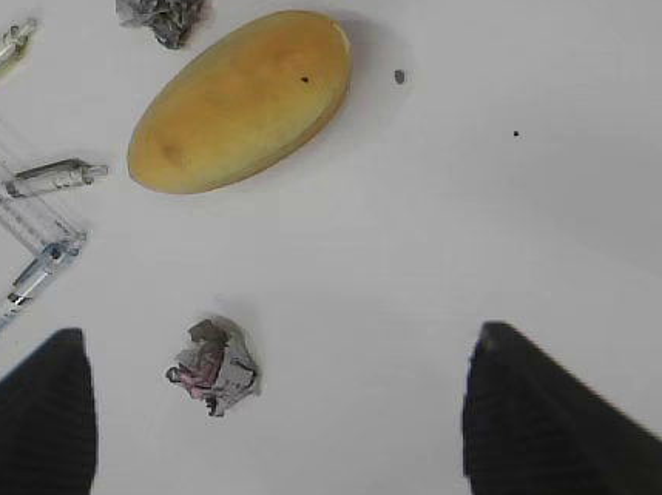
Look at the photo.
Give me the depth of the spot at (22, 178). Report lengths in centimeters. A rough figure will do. 42 cm
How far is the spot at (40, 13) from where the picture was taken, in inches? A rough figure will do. 16 in
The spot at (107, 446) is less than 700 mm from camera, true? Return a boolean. true
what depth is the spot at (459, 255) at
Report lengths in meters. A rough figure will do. 0.36 m
